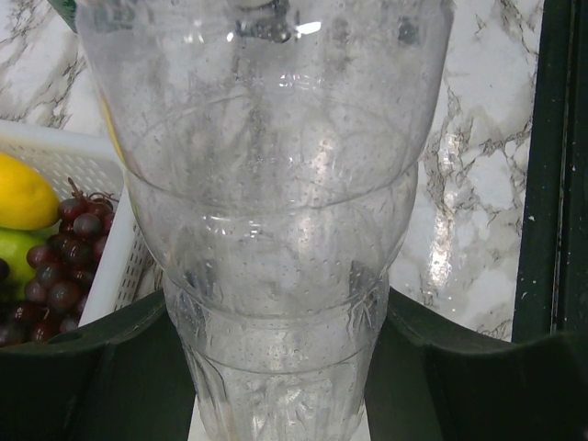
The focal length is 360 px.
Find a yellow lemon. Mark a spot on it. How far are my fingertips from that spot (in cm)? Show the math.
Where the fingertips would meet: at (281, 270), depth ≈ 14.9 cm
Yellow lemon: at (29, 201), depth ≈ 27.1 cm
Forward = object depth - fingertip depth = 27.1 - 14.9 = 12.2 cm
Right of the fingertips ≈ -19.7 cm
Down from the fingertips ≈ -3.6 cm
Distance = sqrt(forward^2 + right^2 + down^2) = sqrt(12.2^2 + (-19.7)^2 + (-3.6)^2) = 23.4 cm
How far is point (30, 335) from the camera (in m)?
0.267
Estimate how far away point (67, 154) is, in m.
0.268
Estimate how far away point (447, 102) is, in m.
0.356
